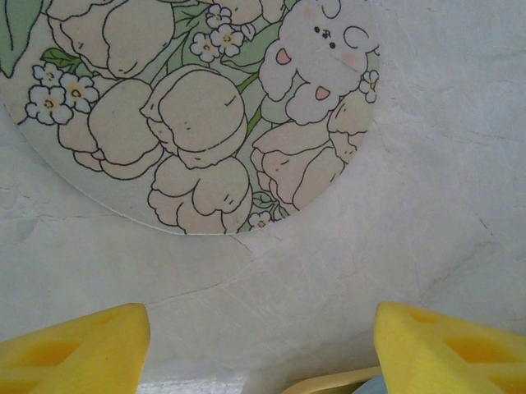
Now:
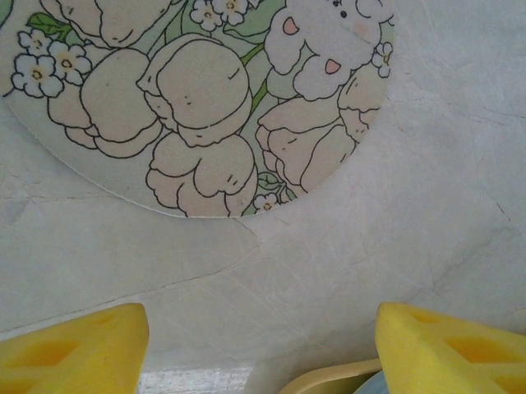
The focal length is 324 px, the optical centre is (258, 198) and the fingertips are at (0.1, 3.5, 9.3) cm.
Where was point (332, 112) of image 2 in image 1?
[322, 135]
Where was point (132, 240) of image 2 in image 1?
[134, 256]
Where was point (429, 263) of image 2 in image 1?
[416, 277]
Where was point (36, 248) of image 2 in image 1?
[44, 264]
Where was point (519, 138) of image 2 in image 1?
[499, 157]
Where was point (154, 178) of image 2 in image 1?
[156, 198]
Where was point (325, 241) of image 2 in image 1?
[317, 256]
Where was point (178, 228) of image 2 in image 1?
[178, 244]
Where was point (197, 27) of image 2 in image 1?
[197, 59]
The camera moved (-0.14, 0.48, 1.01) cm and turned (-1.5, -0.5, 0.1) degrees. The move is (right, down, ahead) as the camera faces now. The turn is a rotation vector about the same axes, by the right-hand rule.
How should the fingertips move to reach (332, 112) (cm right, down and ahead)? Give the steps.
In image 1: (322, 135)
Lens distortion: small
Without the rotation = (322, 135) rotated by (1.5, 0.5, -0.1) degrees = (325, 126)
Disparity in y = 126 − 112 = 14 px
Pixels from centre = 126 − 198 = -72 px
Depth = (focal length × move down − pixels from centre × move ahead) ÷ disparity = (324 × 0.48 − (-72) × 1.01) ÷ 14 = (155.52 − (-72.72)) ÷ 14 = 228.24 ÷ 14 = 16.3 cm
Right of the camera = (x − centre x) × depth ÷ focal length = (332 − 258) × 16.3 ÷ 324 = 3.7 cm
Down from the camera = (y − centre y) × depth ÷ focal length = (112 − 198) × 16.3 ÷ 324 = -4.3 cm
Offset = (right, down, depth) − fingertips = (3.7, -4.3, 16.3) − (0.1, 3.5, 9.3) = (3.6, -7.8, 7.0) cm
Would closing now pinch that exact spot? no
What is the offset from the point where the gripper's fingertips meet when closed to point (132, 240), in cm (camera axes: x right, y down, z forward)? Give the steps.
In image 1: (134, 256)
Lens distortion: small
Without the rotation = (134, 256) rotated by (1.5, 0.5, -0.1) degrees = (138, 247)
Disparity in y = 247 − 240 = 7 px, too small to triangulate
Depth by eye ≈ 14.0 cm
Right of the camera = (x − centre x) × depth ÷ focal length = (132 − 258) × 14.0 ÷ 324 = -5.4 cm
Down from the camera = (y − centre y) × depth ÷ focal length = (240 − 198) × 14.0 ÷ 324 = 1.8 cm
Offset = (right, down, depth) − fingertips = (-5.4, 1.8, 14.0) − (0.1, 3.5, 9.3) = (-5.5, -1.7, 4.7) cm
Would closing now pinch that exact spot? no
